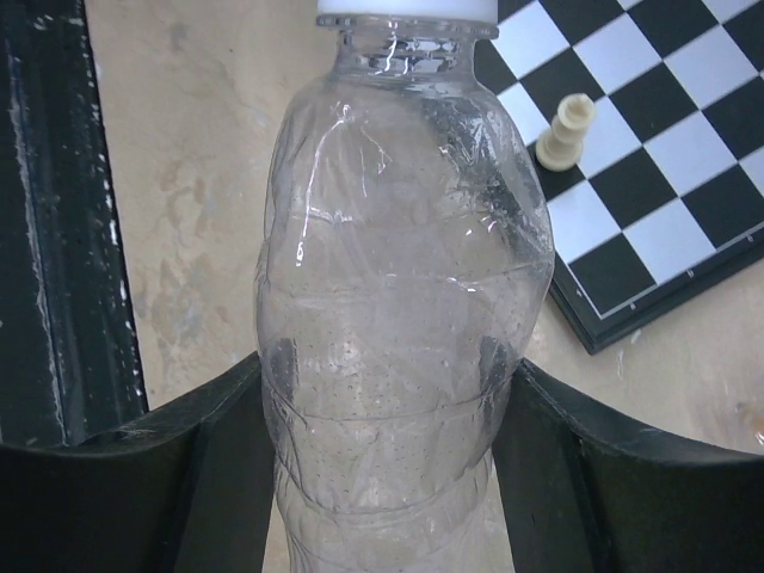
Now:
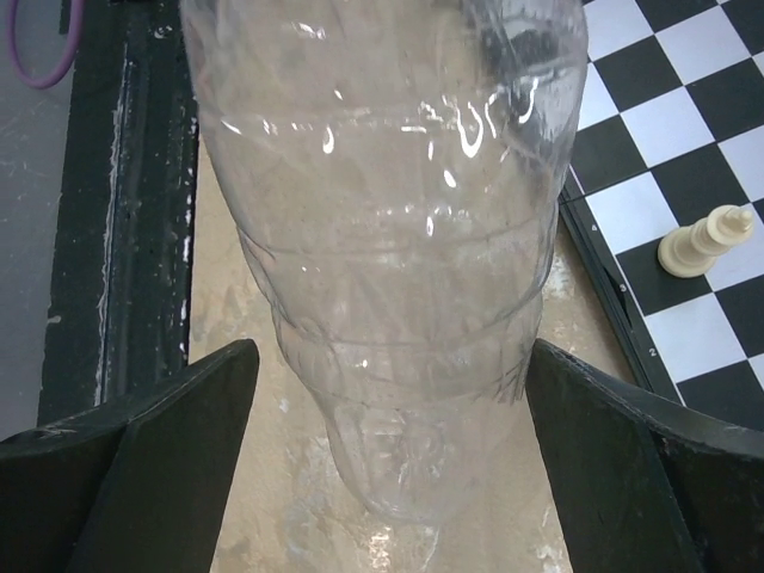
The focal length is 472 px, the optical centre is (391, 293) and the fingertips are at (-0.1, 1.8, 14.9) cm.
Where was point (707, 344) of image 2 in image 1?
[587, 225]
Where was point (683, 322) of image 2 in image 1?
[566, 211]
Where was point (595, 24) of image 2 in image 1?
out of view
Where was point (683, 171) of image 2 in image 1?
[547, 77]
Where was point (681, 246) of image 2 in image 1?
[550, 142]
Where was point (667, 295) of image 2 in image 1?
[550, 190]
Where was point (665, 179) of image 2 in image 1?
[533, 87]
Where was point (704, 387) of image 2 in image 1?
[592, 263]
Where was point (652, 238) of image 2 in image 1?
[530, 141]
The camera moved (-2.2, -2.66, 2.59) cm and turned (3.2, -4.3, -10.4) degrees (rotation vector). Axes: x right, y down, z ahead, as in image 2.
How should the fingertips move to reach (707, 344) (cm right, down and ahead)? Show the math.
Match in image 1: (587, 225)
Lens distortion: small
With the camera's turn undone = (587, 225) rotated by (-3.2, 4.3, 10.4) degrees = (636, 290)
Parallax in x = 636 - 707 = -71 px
Pixels from centre = 636 - 391 = 245 px
Depth = (focal length * move right - pixels from centre * move ahead) / parallax = (472 * (-2.2) - 245 * 2.59) / (-71) = (-1038.4 - 634.55) / (-71) = -1672.95 / (-71) = 23.6 cm
Right of the camera: about 16.0 cm
Down from the camera: about 2.6 cm
Offset = (right, down, depth) - fingertips = (16.0, 2.6, 23.6) - (-0.1, 1.8, 14.9) = (16.1, 0.8, 8.7) cm
Between the fingers? no
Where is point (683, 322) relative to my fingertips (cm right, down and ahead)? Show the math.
Match in image 1: (566, 211)
Lens distortion: small
With the camera's turn undone = (566, 211) rotated by (-3.2, 4.3, 10.4) degrees = (616, 273)
Parallax in x = 616 - 683 = -67 px
Pixels from centre = 616 - 391 = 225 px
Depth = (focal length * move right - pixels from centre * move ahead) / parallax = (472 * (-2.2) - 225 * 2.59) / (-67) = (-1038.4 - 582.75) / (-67) = -1621.15 / (-67) = 24.2 cm
Right of the camera: about 15.2 cm
Down from the camera: about 1.5 cm
Offset = (right, down, depth) - fingertips = (15.2, 1.5, 24.2) - (-0.1, 1.8, 14.9) = (15.3, -0.3, 9.3) cm
Between the fingers? no
